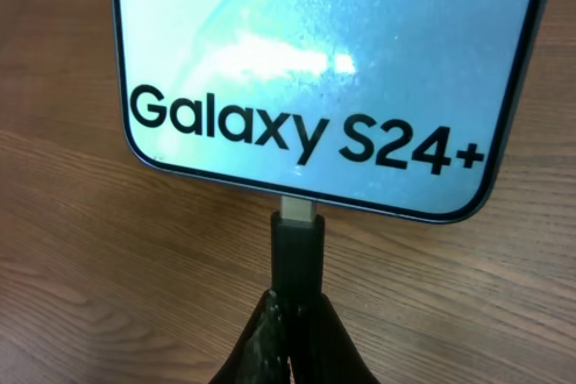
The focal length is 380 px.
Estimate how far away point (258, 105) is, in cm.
7.4
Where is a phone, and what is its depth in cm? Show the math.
Position in the image: (321, 79)
Opposite edges: (121, 93), (518, 93)
Size in the image = 518 - 121 = 397 px
Real size ≈ 7.7 cm
Depth = focal length × real size / size in the image = 380 × 7.7 / 397 = 7.4 cm
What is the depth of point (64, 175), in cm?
51.7
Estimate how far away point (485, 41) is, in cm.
6.3
